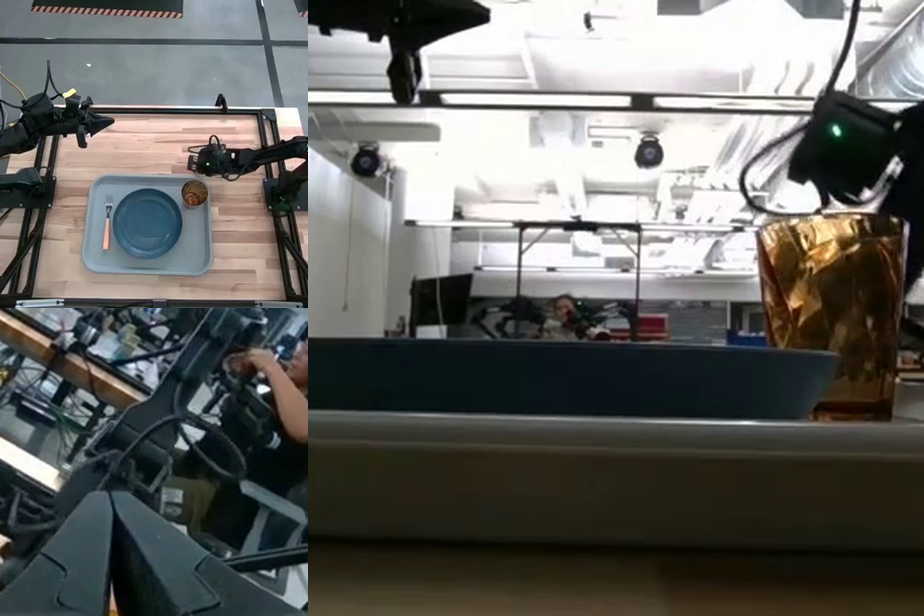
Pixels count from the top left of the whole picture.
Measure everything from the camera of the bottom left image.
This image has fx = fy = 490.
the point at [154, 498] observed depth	0.496m
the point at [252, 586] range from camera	0.070m
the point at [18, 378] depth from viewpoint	2.970m
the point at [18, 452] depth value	0.866m
